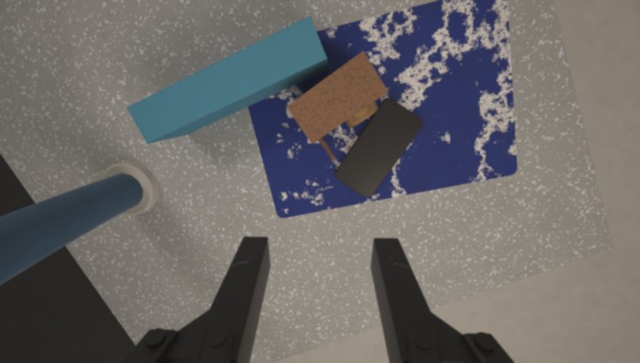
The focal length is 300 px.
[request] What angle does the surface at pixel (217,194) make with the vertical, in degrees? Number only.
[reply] 90
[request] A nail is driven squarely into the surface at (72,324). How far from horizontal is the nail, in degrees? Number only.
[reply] 0
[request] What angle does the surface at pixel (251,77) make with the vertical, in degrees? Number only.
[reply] 90
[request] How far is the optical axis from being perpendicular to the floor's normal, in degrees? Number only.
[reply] 75
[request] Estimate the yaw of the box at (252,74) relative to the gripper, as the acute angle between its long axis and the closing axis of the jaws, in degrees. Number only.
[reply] 24
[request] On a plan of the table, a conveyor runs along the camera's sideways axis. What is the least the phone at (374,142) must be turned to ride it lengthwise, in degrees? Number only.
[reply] 57
